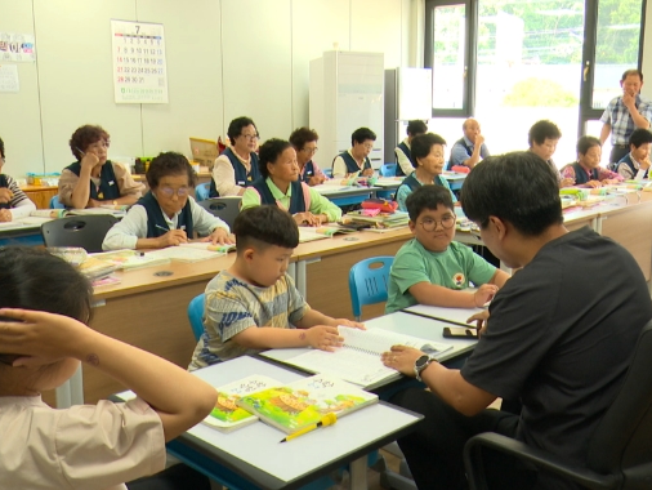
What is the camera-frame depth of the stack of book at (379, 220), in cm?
417.6
